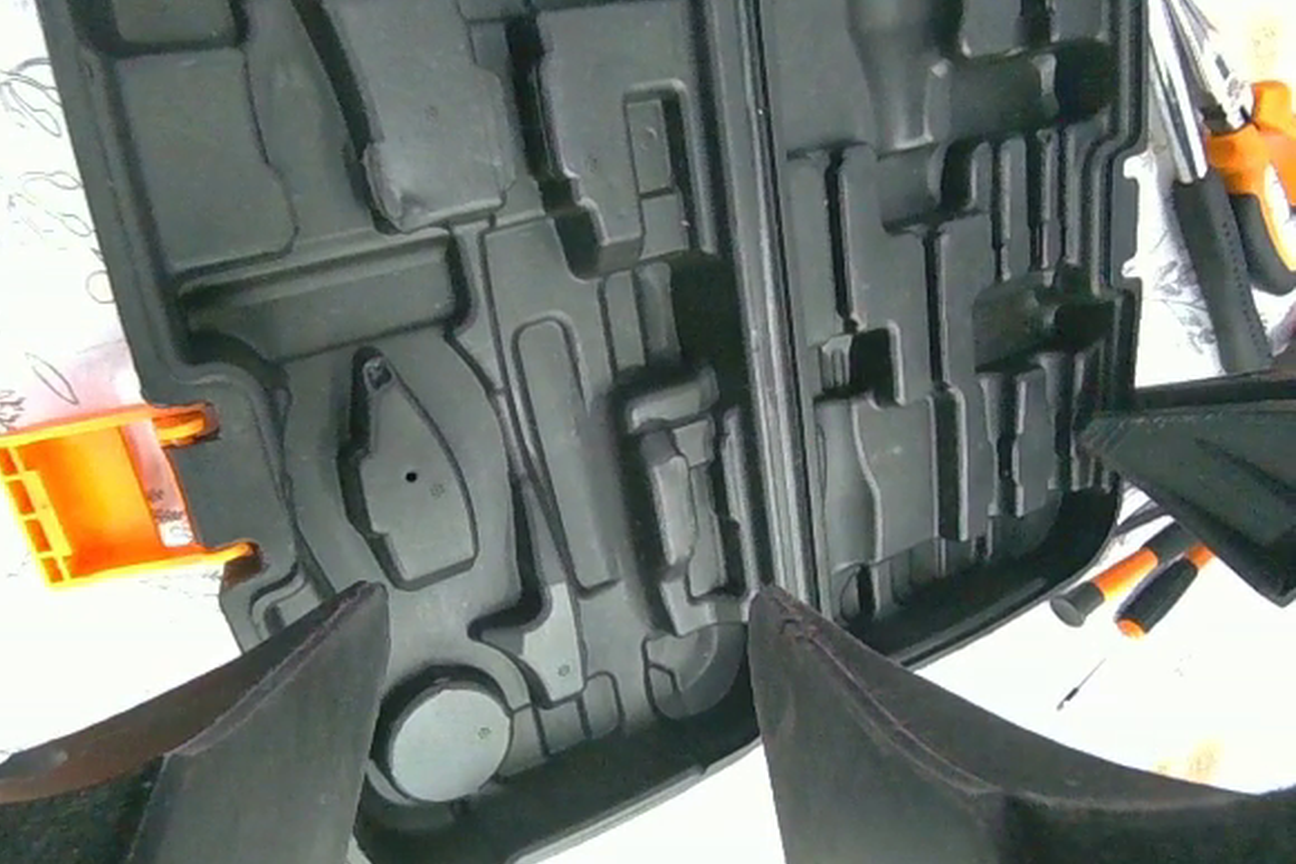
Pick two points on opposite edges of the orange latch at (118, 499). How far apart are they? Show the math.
True size: about 3.5 cm
Edge pixels: (94, 409), (138, 571)
Size in pixels = sqrt((138 - 94)^2 + (571 - 409)^2) = 168 px
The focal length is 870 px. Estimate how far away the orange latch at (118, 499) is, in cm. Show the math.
Distance = focal length * true size / size in pixels = 870 * 3.5 / 168 = 18.1 cm
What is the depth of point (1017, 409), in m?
0.291
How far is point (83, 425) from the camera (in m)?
0.169
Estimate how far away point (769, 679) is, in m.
0.134
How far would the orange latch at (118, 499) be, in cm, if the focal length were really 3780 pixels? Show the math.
Distance = focal length * true size / size in pixels = 3780 * 3.5 / 168 = 78.8 cm
